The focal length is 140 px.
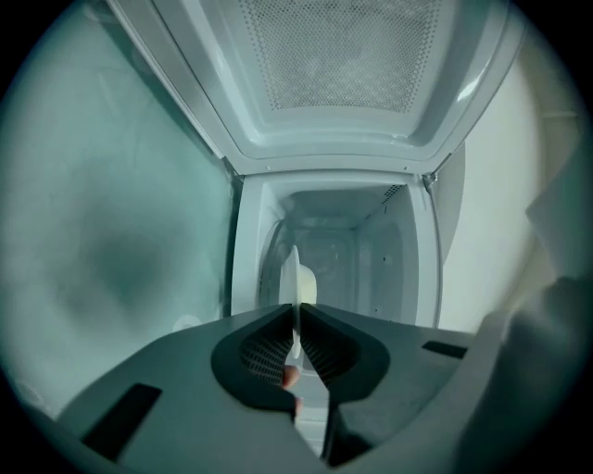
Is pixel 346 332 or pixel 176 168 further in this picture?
pixel 176 168

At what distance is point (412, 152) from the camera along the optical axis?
0.100 meters

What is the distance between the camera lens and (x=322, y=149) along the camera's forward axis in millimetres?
119

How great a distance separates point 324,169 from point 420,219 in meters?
0.126

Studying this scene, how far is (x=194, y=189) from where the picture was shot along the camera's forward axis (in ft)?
0.369

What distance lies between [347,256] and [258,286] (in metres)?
0.297

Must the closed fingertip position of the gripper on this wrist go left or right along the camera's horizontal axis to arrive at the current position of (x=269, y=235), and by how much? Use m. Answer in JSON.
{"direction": "left", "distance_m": 0.043}

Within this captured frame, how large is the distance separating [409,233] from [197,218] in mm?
233

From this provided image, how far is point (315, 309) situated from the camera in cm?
9.4

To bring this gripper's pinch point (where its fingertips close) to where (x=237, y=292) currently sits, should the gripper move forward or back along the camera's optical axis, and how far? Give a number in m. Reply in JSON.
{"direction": "forward", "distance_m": 0.035}

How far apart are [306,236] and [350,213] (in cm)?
15.9

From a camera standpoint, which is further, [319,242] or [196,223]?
[319,242]

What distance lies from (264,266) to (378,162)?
17.0 centimetres

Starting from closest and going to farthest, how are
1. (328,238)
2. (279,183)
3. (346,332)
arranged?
1. (346,332)
2. (279,183)
3. (328,238)

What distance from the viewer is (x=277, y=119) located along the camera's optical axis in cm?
9.8

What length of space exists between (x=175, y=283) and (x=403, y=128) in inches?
9.37

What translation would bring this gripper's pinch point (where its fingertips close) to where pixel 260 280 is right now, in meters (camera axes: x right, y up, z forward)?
(-0.049, 0.003, 0.043)

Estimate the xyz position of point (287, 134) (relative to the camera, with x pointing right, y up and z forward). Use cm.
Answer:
(-0.8, 9.3, 11.0)

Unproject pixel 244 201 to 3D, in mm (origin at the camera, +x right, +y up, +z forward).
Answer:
(-64, 44, 162)

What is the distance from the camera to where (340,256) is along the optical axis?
38.3 cm

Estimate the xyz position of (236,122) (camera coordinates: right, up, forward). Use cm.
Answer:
(-5.0, 9.5, 9.2)

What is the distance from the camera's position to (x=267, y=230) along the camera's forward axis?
0.176 meters

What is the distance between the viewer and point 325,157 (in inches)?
5.04

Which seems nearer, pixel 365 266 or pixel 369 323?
pixel 369 323

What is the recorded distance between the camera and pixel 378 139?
0.331ft

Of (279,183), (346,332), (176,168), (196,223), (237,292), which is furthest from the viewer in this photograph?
(279,183)

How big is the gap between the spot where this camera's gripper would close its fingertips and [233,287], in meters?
0.087
